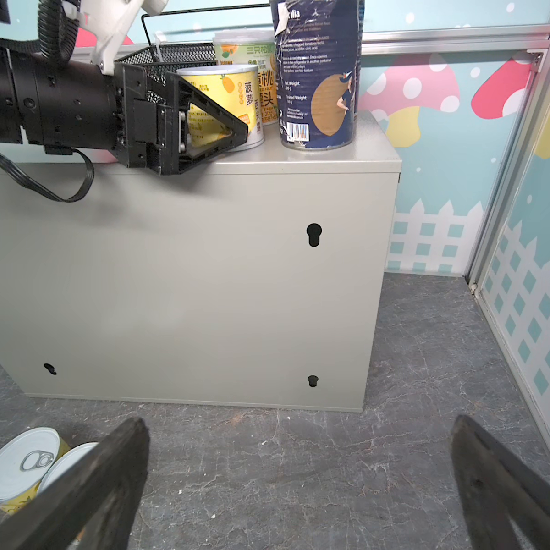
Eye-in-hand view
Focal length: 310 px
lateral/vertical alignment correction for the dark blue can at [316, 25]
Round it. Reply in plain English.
I'd say 0.02 m right and 0.13 m up.
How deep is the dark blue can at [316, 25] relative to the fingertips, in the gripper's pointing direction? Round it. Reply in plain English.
The dark blue can at [316, 25]: 0.22 m.
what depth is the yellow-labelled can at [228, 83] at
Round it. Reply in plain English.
Maybe 0.26 m.
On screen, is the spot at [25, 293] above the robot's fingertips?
Yes.
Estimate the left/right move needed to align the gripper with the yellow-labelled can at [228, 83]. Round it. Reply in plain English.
0.06 m left, more or less.
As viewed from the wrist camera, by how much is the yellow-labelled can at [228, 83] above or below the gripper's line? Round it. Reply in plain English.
Move 0.10 m up.
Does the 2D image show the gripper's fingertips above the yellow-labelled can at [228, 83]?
No.
